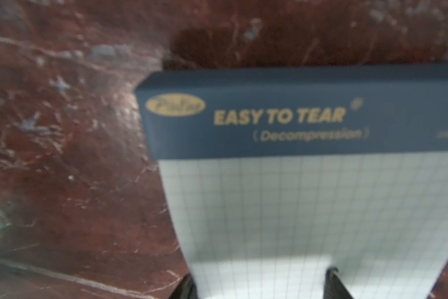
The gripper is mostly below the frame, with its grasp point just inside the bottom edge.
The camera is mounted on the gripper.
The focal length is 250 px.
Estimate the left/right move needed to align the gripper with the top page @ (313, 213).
For the top page @ (313, 213): 1.6cm right.
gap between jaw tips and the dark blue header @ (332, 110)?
I'd put it at 7.3cm.
